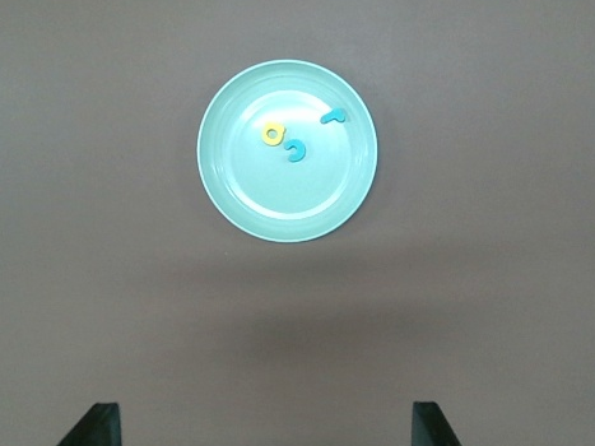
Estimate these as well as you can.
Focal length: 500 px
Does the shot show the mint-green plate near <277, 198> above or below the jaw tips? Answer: above
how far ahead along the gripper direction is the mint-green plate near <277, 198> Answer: about 41.0 centimetres
